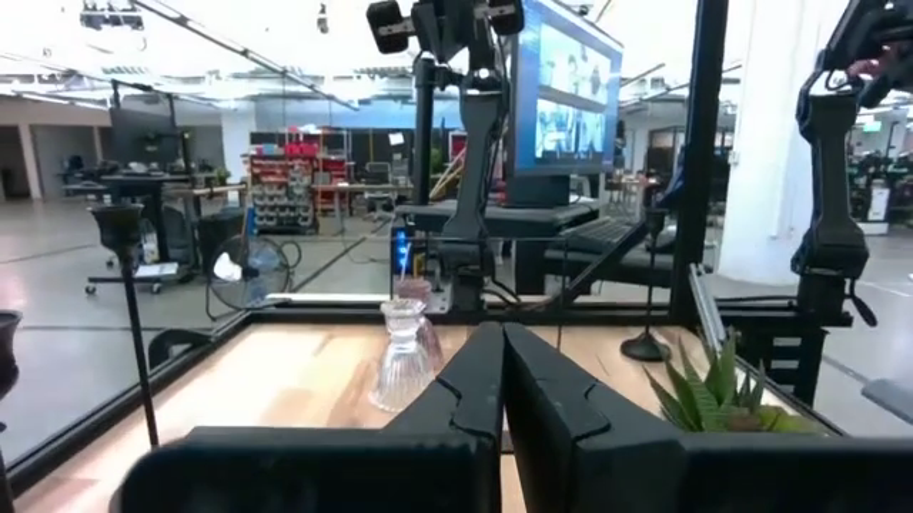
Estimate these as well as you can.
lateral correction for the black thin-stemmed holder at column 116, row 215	left
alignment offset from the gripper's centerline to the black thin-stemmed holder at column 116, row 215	24.7cm left; 2.3cm down
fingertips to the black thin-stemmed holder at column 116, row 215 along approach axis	20.8cm
